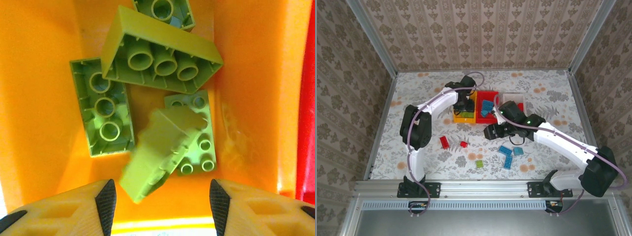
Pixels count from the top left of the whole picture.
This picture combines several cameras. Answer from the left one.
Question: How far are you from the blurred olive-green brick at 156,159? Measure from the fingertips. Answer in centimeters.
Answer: Around 1.8 cm to the blurred olive-green brick at 156,159.

